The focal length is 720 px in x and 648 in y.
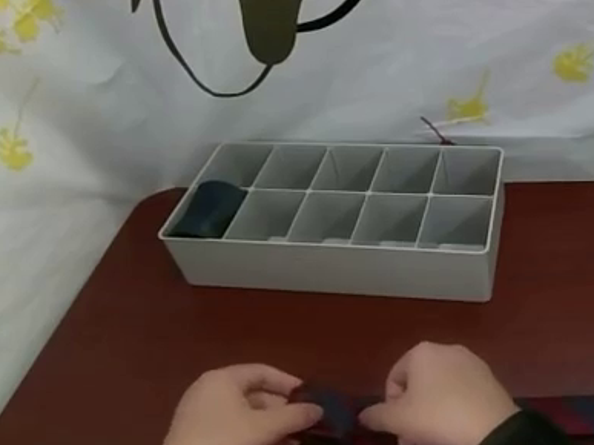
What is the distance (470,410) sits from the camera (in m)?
0.491

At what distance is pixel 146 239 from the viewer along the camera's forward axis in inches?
32.55

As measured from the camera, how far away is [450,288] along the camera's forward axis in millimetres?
649

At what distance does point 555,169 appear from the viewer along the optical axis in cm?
73.2

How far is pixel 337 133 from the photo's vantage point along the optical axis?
753 mm

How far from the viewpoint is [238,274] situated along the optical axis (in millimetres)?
715

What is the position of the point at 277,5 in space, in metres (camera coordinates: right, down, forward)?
(-0.019, -0.214, 0.639)

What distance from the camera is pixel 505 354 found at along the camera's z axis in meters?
0.621

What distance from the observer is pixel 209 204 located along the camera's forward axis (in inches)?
28.76

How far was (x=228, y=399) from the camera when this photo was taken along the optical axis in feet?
1.852
